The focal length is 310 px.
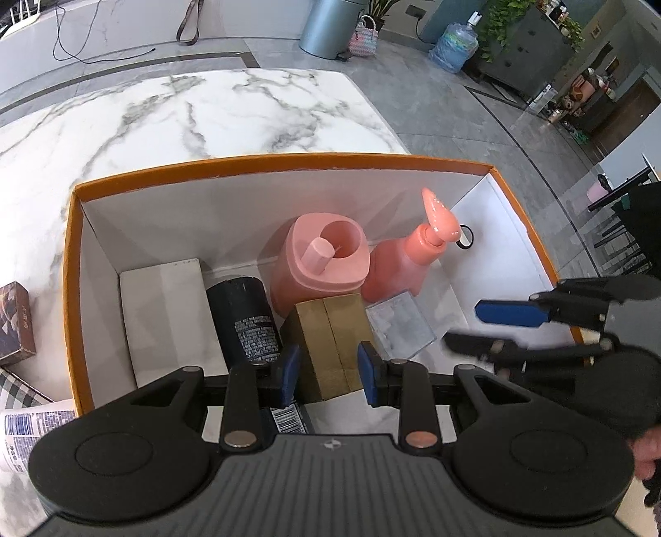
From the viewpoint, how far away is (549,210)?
1.400 m

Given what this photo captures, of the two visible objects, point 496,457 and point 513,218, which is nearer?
point 496,457

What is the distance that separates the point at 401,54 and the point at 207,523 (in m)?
2.303

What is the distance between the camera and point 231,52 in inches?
42.21

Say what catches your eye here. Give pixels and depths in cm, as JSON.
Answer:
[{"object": "gold box", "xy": [331, 343], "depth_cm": 17.3}, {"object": "carton", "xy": [289, 162], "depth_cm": 15.1}]

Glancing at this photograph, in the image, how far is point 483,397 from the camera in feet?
0.238

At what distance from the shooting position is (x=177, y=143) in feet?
0.885

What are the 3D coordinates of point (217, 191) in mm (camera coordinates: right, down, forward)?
(-59, -43, 148)

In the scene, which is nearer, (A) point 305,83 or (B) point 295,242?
(B) point 295,242

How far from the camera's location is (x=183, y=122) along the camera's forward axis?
284 mm

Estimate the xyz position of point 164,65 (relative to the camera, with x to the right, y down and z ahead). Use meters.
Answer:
(-0.691, -0.869, 0.913)

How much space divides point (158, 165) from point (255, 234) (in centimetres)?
15.2

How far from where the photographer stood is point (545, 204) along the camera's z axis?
4.632 feet

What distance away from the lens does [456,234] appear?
0.614 ft

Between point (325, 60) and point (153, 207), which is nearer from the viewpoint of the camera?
point (153, 207)

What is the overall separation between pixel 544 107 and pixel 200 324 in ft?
13.088

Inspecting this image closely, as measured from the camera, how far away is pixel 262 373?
0.333ft

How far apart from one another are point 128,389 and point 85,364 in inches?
2.16
